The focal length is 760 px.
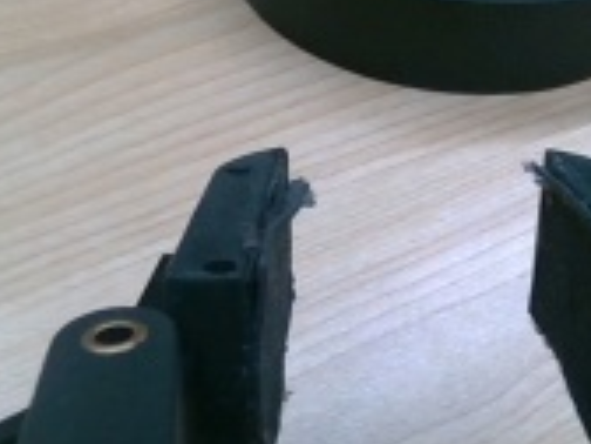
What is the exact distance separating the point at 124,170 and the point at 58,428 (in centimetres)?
13.3

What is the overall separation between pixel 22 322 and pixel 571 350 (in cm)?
11.5

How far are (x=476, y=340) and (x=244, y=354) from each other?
93mm

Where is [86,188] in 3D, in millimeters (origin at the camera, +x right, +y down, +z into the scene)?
(-50, -8, 185)

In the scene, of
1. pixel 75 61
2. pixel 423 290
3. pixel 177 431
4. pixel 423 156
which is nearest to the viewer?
pixel 177 431

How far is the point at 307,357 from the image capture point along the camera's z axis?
15.7 centimetres

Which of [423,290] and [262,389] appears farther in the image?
[423,290]

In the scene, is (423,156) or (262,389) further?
(423,156)

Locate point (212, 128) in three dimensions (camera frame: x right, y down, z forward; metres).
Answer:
(-0.021, -0.024, 0.197)

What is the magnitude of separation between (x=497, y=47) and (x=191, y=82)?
0.083 meters

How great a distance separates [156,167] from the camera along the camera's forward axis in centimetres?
18.9

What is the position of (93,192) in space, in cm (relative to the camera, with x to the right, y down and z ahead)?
(-4.8, -0.7, 18.4)

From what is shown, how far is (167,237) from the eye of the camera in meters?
0.176

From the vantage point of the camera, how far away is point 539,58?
196 millimetres

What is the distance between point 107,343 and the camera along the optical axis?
2.85 inches

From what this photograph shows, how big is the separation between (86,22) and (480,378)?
15.1 cm

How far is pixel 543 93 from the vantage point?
0.205 m

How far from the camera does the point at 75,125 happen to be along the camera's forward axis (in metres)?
0.198

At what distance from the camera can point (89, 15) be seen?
0.227 meters

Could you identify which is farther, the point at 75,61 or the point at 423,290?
the point at 75,61

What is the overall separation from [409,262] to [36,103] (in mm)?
107

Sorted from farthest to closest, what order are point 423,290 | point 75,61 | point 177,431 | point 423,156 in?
point 75,61 > point 423,156 > point 423,290 > point 177,431

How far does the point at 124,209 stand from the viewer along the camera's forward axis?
181 millimetres
